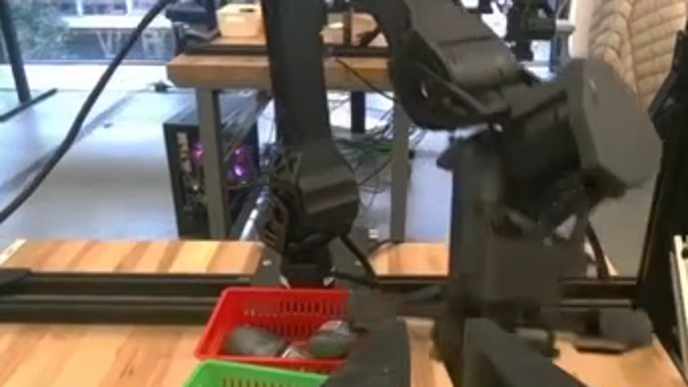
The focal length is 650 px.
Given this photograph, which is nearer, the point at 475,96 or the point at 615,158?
the point at 615,158

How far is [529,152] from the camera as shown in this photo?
1.202ft

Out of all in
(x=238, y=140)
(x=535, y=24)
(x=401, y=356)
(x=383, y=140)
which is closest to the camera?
(x=401, y=356)

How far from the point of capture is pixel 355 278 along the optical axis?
2.194 feet

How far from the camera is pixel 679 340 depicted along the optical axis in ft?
2.010

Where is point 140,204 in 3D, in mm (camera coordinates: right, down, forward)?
(-932, 55, 3043)

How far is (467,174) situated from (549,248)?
68 mm

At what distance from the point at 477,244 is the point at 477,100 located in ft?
0.288

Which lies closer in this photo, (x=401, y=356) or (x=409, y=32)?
(x=401, y=356)

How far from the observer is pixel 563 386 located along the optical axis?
7.6 centimetres

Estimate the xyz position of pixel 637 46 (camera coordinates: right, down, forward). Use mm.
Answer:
(1223, -610, 2652)

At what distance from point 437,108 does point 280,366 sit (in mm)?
254

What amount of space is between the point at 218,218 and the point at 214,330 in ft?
4.984

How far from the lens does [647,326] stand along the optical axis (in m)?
0.626

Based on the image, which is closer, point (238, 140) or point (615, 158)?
point (615, 158)

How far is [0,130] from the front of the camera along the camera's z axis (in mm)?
4147

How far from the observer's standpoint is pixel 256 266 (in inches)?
31.09

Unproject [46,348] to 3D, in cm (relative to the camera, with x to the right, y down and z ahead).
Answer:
(-29.5, 15.4, 65.1)

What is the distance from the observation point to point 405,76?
0.424m

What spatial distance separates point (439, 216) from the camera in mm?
2676

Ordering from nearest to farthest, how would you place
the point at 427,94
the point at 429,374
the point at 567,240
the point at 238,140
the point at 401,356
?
the point at 401,356
the point at 567,240
the point at 427,94
the point at 429,374
the point at 238,140

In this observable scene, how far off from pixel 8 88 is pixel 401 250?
15.430ft

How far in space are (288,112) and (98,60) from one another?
4.495 meters
